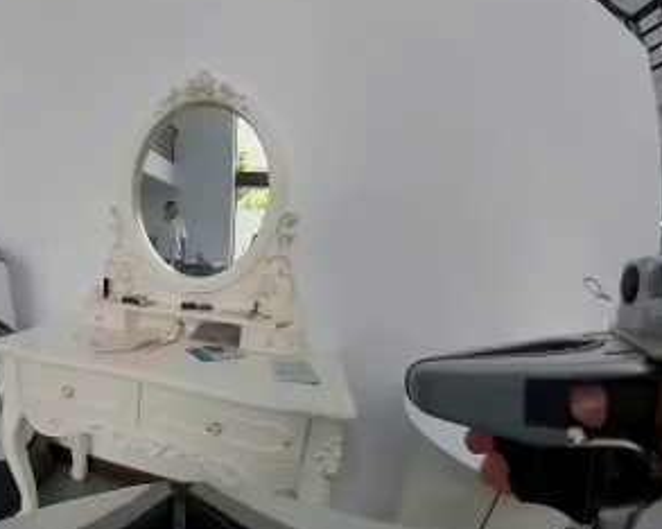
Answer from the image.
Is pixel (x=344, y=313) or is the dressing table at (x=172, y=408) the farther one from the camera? pixel (x=344, y=313)
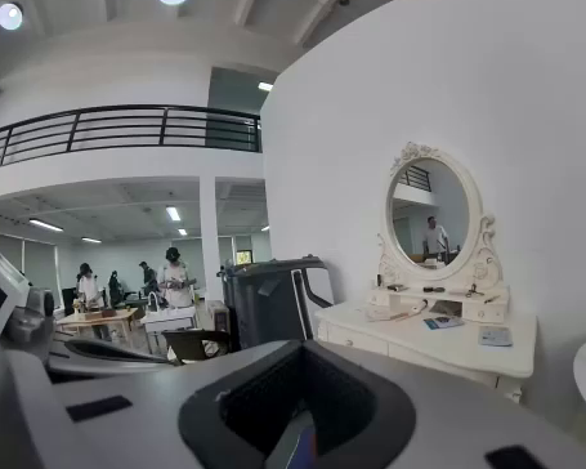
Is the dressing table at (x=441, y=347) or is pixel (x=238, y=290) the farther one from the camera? pixel (x=238, y=290)
